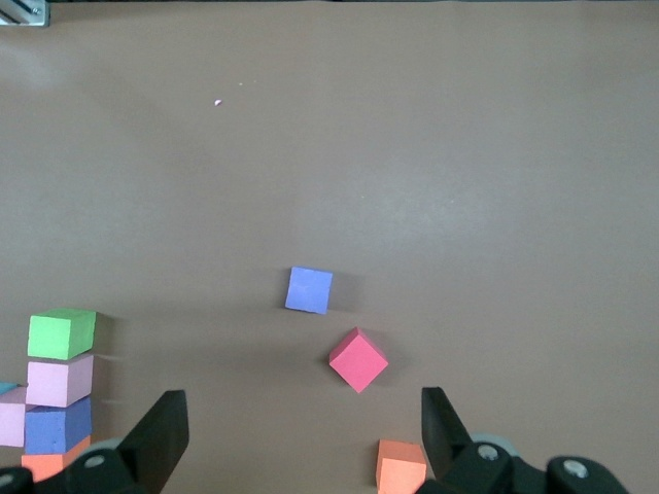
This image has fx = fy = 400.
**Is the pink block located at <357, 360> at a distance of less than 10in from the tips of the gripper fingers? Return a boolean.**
False

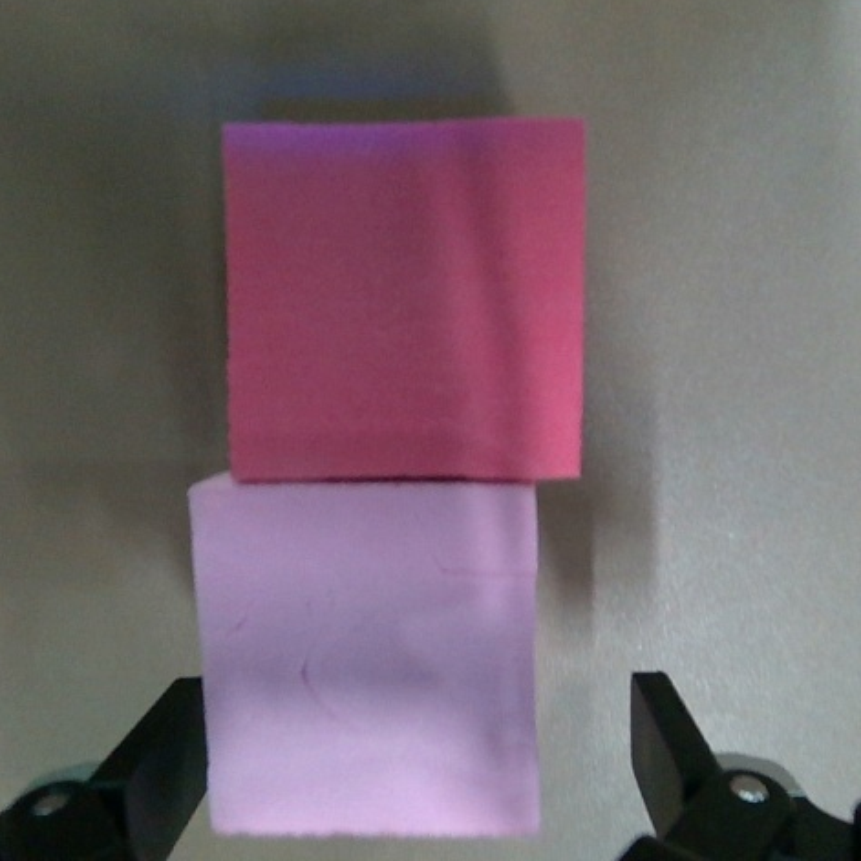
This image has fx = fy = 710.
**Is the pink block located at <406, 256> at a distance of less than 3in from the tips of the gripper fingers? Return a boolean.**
False

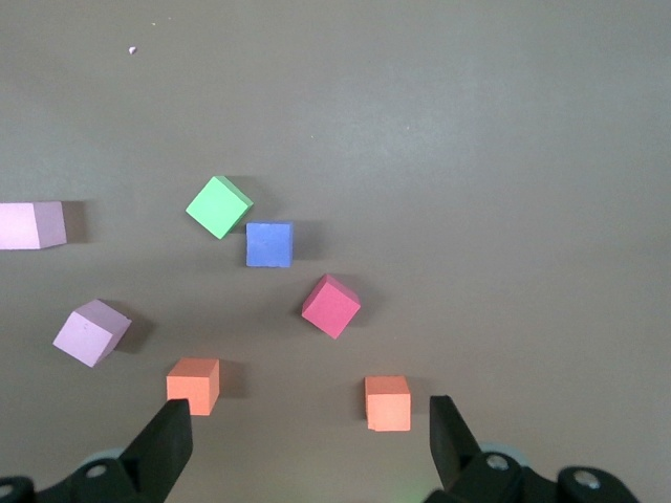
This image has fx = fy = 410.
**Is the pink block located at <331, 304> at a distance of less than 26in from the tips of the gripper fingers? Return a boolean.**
True

